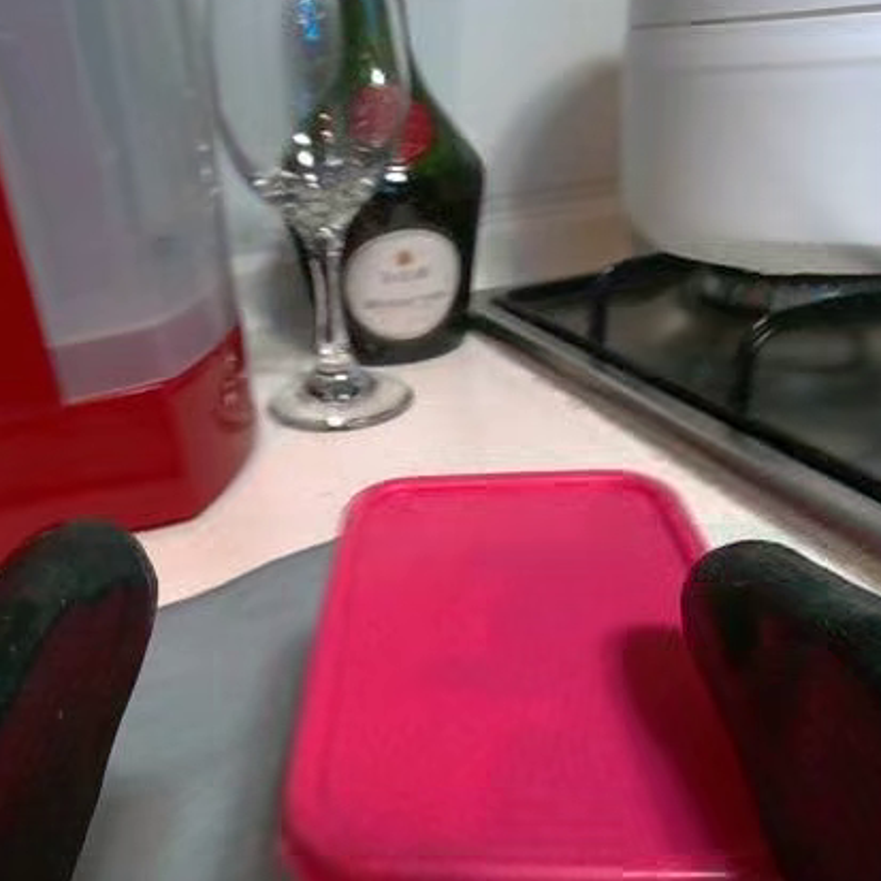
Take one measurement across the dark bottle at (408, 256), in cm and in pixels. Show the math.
Actual size ≈ 12.6 cm
Edge pixels: (396, 360), (429, 91)
Size in pixels = √((429 - 396)² + (360 - 91)²) = 271 px
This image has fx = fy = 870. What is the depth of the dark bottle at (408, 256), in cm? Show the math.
Depth = focal length · actual size / size in pixels = 870 · 12.6 / 271 = 40.5 cm
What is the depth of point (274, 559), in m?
0.29
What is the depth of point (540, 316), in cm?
44.2
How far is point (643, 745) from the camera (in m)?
0.11
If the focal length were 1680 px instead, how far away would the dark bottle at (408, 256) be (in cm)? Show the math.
Depth = focal length · actual size / size in pixels = 1680 · 12.6 / 271 = 78.1 cm
